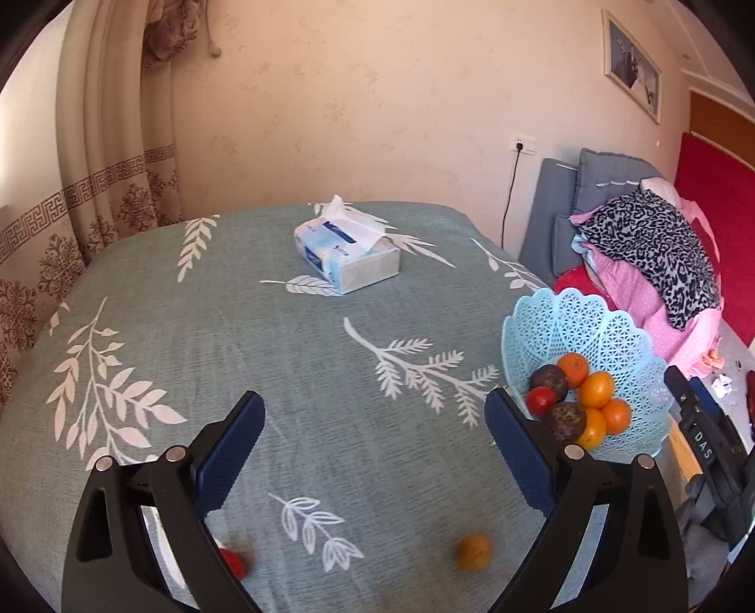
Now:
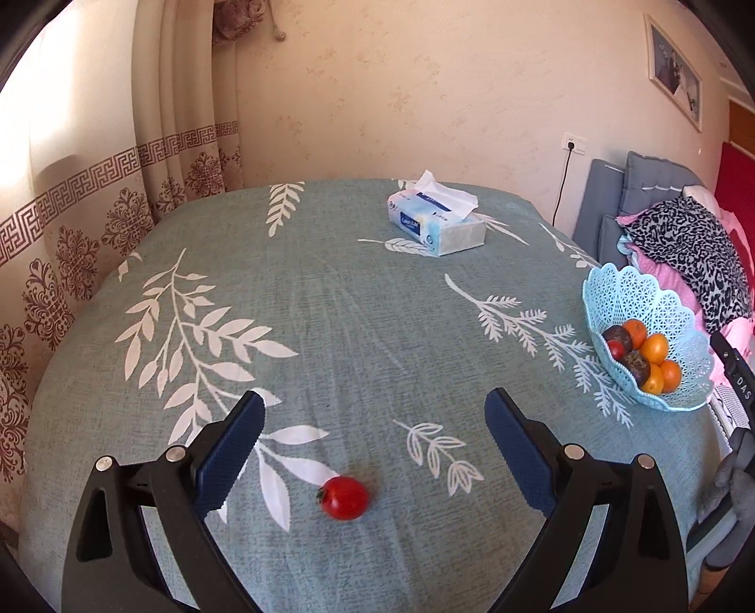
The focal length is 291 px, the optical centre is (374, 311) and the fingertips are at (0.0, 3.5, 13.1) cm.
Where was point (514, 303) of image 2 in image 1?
[423, 346]
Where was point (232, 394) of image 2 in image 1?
[134, 460]
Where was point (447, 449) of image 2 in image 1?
[324, 525]
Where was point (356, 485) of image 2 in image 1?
[235, 555]
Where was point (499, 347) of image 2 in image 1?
[396, 405]
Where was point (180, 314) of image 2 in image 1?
[95, 374]
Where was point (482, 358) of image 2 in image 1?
[373, 421]
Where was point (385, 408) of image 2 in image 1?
[262, 480]
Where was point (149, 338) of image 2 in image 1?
[71, 399]
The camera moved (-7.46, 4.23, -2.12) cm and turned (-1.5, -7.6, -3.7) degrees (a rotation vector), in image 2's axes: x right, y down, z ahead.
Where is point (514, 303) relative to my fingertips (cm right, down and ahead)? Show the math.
In image 1: (423, 346)
Lens distortion: too large to triangulate
Depth by eye: about 30.9 cm
Right of the camera: about 16.1 cm
Down from the camera: about -0.9 cm
From the fingertips = (right, down, depth) - fingertips = (16.1, -0.9, 30.9) - (0.0, 3.5, 13.1) = (16.1, -4.4, 17.8) cm
Between the fingers? no
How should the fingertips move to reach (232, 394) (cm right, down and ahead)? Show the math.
In image 1: (134, 460)
Lens distortion: too large to triangulate
Depth by eye: about 20.8 cm
Right of the camera: about -11.4 cm
Down from the camera: about 6.7 cm
From the fingertips = (right, down, depth) - fingertips = (-11.4, 6.7, 20.8) - (0.0, 3.5, 13.1) = (-11.4, 3.2, 7.7) cm
Between the fingers? no
